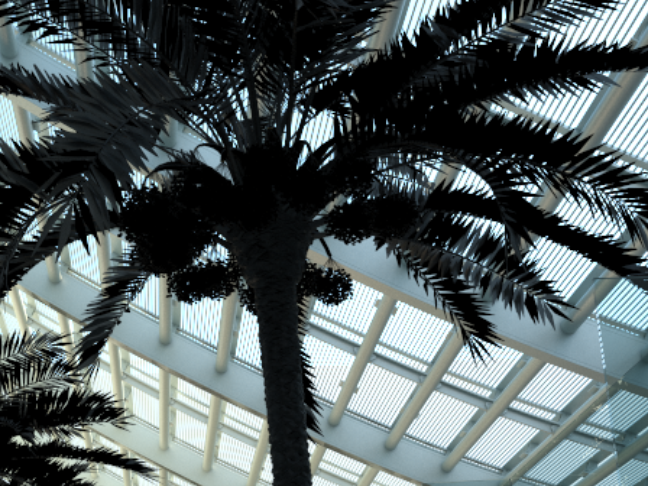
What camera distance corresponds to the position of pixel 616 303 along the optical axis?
4.26m

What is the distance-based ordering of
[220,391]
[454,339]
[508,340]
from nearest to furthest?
[508,340], [454,339], [220,391]

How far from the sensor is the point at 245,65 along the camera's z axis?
8071 mm

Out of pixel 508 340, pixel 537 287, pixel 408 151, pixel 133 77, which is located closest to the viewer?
pixel 133 77

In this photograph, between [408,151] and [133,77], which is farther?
[408,151]

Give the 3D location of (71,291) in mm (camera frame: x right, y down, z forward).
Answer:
(-3880, 760, 19956)

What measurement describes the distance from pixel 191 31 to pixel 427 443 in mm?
13175

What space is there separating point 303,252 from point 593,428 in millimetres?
2725

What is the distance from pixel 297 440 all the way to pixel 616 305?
3485 mm

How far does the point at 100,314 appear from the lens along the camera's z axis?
9470 millimetres

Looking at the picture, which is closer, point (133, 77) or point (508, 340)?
point (133, 77)

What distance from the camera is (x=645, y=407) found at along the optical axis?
4.12 metres

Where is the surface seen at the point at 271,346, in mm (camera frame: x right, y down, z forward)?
(-317, 609, 7637)

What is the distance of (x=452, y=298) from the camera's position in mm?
9491

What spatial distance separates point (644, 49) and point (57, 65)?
29.2 ft

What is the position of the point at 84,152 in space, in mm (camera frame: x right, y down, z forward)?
(-1107, -395, 6174)

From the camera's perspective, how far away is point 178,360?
19.7 m

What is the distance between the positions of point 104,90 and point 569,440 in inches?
109

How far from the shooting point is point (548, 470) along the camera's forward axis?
626 centimetres

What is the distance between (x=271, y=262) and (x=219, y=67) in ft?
3.67

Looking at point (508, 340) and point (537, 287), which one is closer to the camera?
point (537, 287)

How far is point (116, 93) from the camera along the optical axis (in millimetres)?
6486

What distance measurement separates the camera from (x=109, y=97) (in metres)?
6.43
